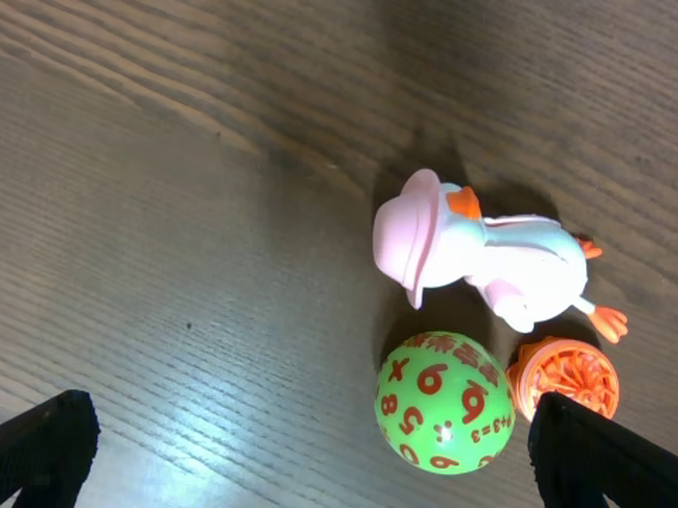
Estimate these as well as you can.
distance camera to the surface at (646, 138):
11.0 in
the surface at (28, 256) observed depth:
9.6 in
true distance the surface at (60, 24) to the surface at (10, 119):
2.4 in
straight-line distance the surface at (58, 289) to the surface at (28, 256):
1.0 in
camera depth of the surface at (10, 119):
9.6 in
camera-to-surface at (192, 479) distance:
9.9 in
